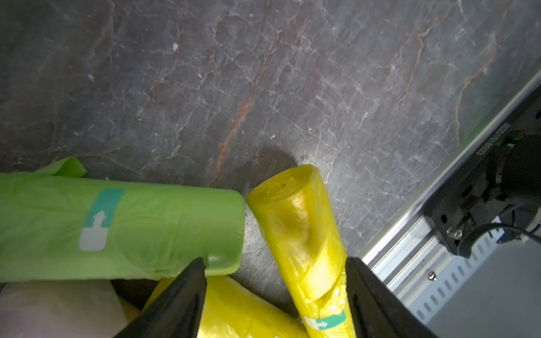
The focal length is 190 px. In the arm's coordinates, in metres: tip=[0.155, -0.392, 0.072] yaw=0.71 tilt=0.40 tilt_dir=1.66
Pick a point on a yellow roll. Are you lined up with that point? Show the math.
Yellow roll: at (299, 222)
Where the gripper would land: (255, 219)
Offset right in the picture ≈ 0.019 m
Offset up in the picture ≈ 0.017 m
Picture right, in the arm's axes = (cos(yaw), sin(yaw)) = (cos(0.71), sin(0.71)) = (0.758, 0.652)
Picture up, in the arm's axes = (-sin(yaw), cos(yaw)) = (-0.652, 0.758)
Move = offset right × picture right + offset up × picture up = 0.019 × (0.758, 0.652) + 0.017 × (-0.652, 0.758) = (0.003, 0.025) m
Goal = tip + move = (0.155, -0.392) + (0.003, 0.025) = (0.158, -0.367) m
Length of the move = √(0.003² + 0.025²) = 0.025 m
Lined up (within 0.02 m)? 0.025 ≥ 0.02, so no
